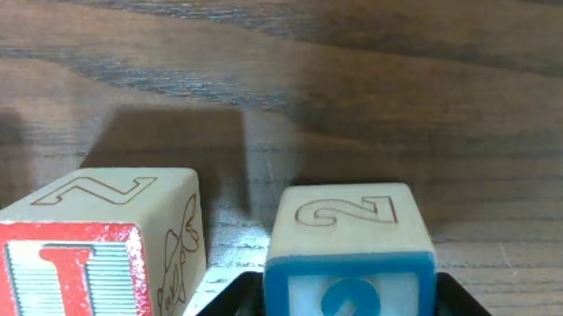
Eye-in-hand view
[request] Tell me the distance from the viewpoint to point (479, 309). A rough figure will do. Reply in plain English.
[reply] About 7 centimetres.
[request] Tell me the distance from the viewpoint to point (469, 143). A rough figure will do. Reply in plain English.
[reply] About 10 centimetres.
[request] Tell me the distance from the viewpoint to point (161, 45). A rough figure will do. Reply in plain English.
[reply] About 10 centimetres.
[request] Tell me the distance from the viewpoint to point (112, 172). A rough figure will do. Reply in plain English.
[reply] About 11 centimetres.
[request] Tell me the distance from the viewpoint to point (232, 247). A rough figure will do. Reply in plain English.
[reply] About 11 centimetres.
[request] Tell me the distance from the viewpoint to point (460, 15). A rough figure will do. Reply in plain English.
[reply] About 9 centimetres.
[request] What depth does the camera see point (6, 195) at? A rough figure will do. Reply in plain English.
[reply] Looks like 12 centimetres.
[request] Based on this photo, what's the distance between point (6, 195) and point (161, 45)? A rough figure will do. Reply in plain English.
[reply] Roughly 6 centimetres in a straight line.
